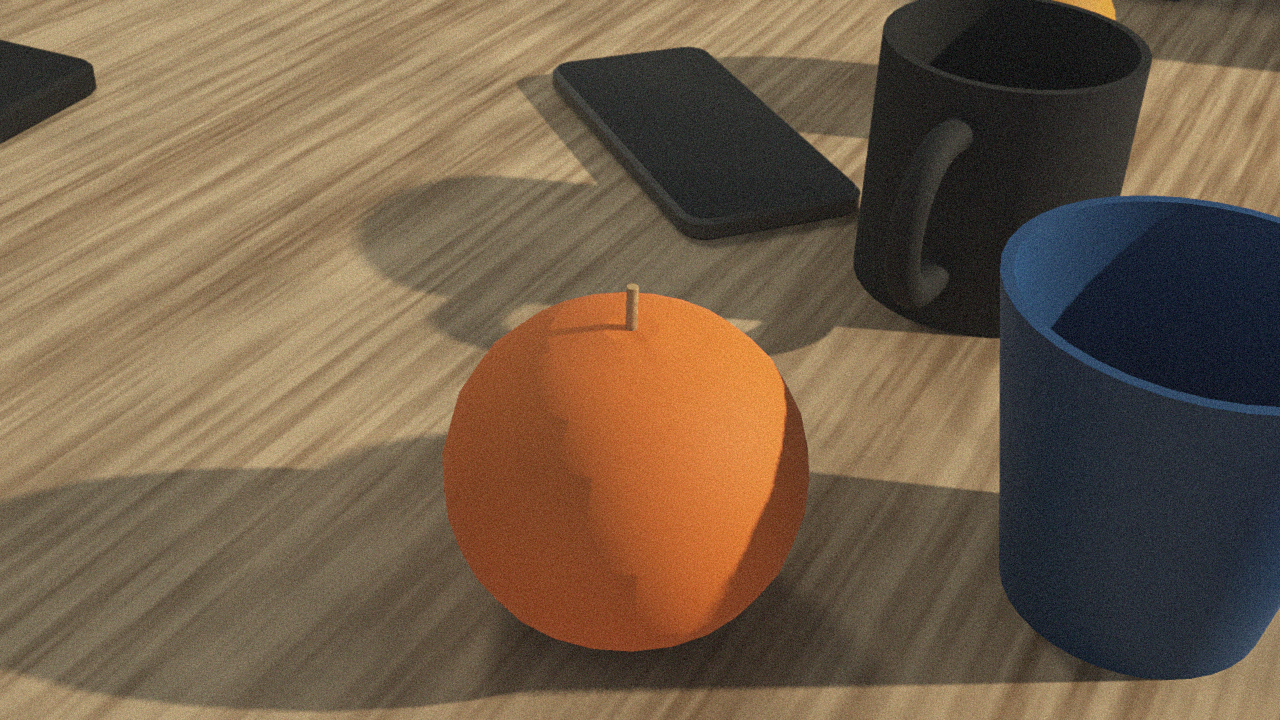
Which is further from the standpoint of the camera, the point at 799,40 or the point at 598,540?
the point at 799,40

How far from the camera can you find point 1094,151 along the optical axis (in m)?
0.433

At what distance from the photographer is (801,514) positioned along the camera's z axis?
33.4 cm

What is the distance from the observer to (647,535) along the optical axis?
303mm

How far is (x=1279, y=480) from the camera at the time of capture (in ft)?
0.986

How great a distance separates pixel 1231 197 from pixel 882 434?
209 mm

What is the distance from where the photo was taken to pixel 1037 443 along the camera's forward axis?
0.326 m

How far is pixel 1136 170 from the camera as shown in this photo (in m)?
0.563

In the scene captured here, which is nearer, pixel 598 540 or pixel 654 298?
pixel 598 540

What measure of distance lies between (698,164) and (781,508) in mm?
239

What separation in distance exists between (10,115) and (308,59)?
0.123 m

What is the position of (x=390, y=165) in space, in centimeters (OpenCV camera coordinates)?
(-8.9, -7.0, 54.5)

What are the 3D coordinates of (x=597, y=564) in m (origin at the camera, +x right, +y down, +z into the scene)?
(-0.009, 0.041, 0.305)

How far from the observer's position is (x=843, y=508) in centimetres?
39.3

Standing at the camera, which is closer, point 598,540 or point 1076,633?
point 598,540

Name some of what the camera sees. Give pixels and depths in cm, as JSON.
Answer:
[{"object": "cup", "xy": [1131, 461], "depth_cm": 30.6}, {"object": "phone", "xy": [703, 143], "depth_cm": 55.0}]

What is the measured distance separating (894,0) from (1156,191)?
19.7cm

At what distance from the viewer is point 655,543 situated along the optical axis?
0.997ft
